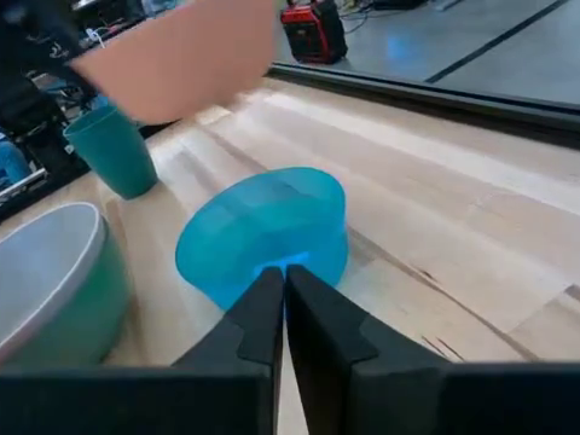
Depth check: is the spot at pixel (x=255, y=219) in front of the spot at pixel (x=332, y=371) from the camera's point of view?
Options: No | Yes
No
Is the spot at pixel (x=488, y=267) further away from the camera than the spot at pixel (x=85, y=242)?
Options: Yes | No
No
Find the depth of the spot at pixel (x=346, y=243).
Options: 5.2 centimetres | 26.0 centimetres | 15.2 centimetres | 8.9 centimetres
26.0 centimetres
The spot at pixel (x=365, y=214) nearer to the lens than the spot at pixel (x=569, y=306)?
Options: Yes | No
No
The spot at pixel (x=365, y=214) to the spot at pixel (x=488, y=267), how far?
Options: 4.8 centimetres | 9.2 centimetres | 34.0 centimetres | 17.7 centimetres
9.2 centimetres
how far is the spot at pixel (x=346, y=243) from the spot at pixel (x=569, y=306) in real life
Options: 7.8 centimetres | 26.6 centimetres | 11.7 centimetres | 17.7 centimetres
11.7 centimetres
How far do you reckon the spot at pixel (x=85, y=242) is from the spot at pixel (x=255, y=219)?
Options: 14.6 centimetres | 26.0 centimetres | 46.4 centimetres
14.6 centimetres
